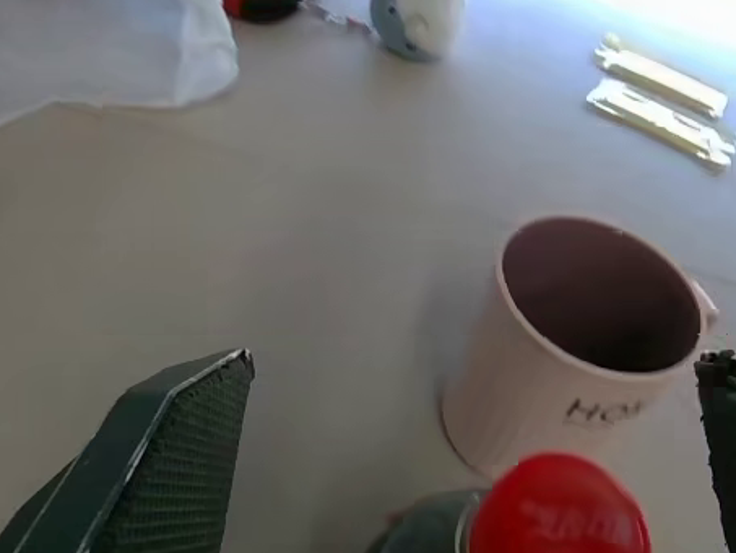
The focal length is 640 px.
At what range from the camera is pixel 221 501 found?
88 millimetres

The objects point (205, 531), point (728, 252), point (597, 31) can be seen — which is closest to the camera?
point (205, 531)

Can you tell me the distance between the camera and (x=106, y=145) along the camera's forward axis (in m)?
0.381

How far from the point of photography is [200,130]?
40.4 cm

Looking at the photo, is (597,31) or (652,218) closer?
(652,218)

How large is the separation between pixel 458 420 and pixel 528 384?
5.4 centimetres

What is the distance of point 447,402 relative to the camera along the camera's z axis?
28.2 cm

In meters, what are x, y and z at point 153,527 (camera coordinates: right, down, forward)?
(-0.023, 0.027, 0.068)

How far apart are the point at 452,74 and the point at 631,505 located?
1.444ft

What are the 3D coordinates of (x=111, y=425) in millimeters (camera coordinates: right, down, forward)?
(-28, 17, 72)

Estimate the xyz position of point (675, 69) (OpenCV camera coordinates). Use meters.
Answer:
(0.292, -0.197, 0.600)

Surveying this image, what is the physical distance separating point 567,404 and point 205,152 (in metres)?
0.265

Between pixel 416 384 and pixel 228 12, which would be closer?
pixel 416 384

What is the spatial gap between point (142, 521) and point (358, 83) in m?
0.437

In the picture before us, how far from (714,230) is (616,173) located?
7.9cm

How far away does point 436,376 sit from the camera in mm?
302

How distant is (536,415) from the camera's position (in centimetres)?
23.1

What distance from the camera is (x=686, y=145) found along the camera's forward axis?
19.93 inches

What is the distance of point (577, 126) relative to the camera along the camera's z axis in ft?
1.625

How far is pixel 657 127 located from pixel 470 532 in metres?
0.481

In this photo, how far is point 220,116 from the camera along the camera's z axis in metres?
0.417

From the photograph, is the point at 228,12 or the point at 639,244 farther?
the point at 228,12

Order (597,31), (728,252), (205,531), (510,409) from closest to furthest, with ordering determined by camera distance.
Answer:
1. (205,531)
2. (510,409)
3. (728,252)
4. (597,31)
